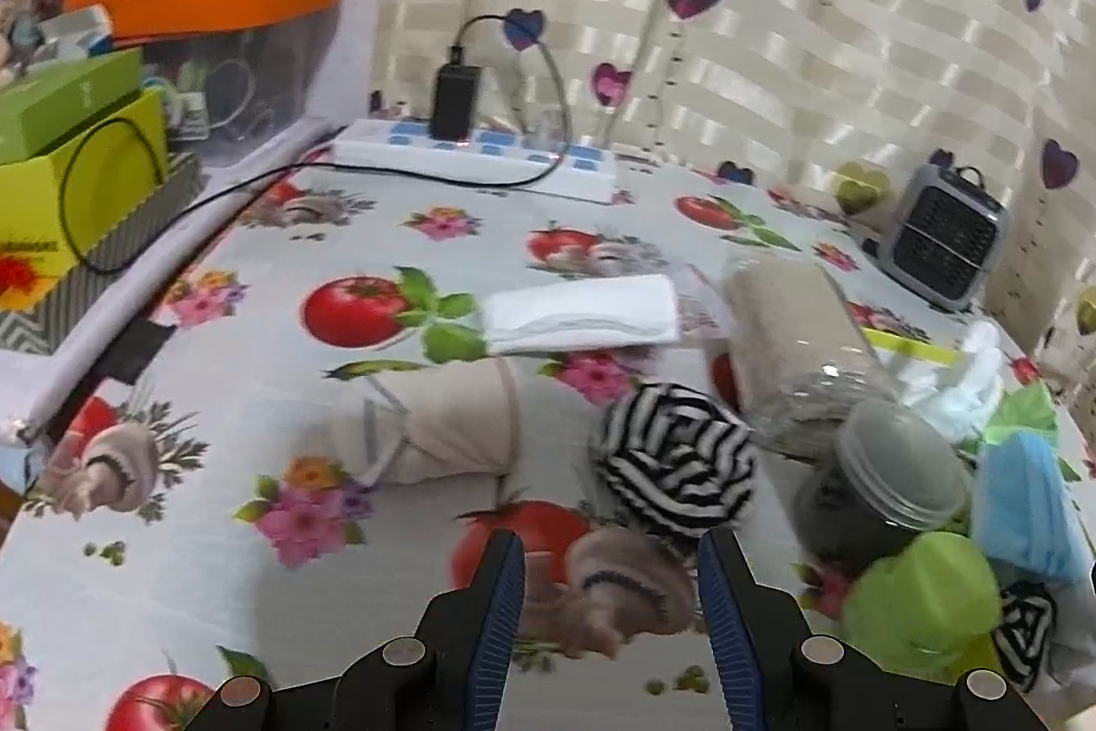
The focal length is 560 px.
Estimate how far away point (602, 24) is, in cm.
47.2
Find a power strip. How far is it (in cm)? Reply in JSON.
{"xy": [495, 157], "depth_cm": 44.5}
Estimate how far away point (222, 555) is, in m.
0.181
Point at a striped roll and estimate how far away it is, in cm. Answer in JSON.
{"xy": [671, 456], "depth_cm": 24.5}
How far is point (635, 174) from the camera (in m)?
0.548
